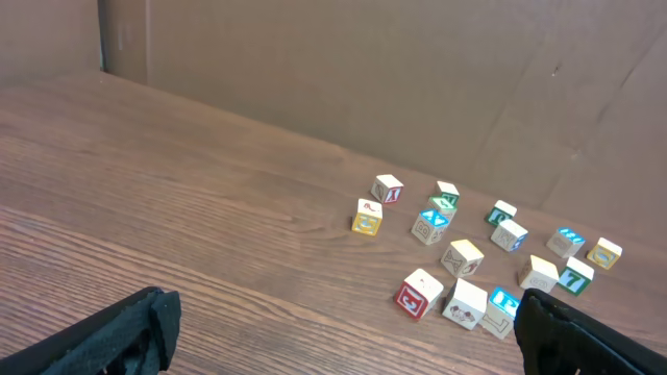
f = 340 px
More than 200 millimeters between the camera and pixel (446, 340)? Yes.
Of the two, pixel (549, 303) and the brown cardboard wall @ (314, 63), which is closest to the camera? Pixel (549, 303).
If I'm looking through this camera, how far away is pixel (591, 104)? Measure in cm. 53.1 centimeters.
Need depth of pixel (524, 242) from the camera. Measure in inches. 19.8 inches.
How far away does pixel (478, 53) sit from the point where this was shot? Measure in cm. 52.8 centimeters.
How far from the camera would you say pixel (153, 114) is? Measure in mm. 541 millimeters.
